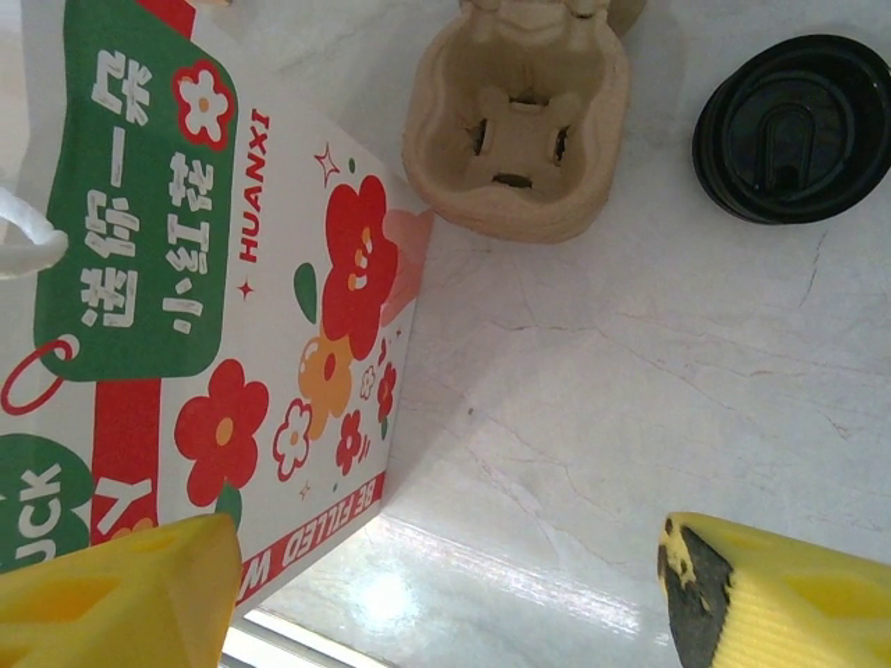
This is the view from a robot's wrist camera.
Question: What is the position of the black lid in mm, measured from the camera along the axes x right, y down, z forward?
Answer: (189, -111, 288)

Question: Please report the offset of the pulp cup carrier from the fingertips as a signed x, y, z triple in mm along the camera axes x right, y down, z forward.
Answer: (42, -152, 214)

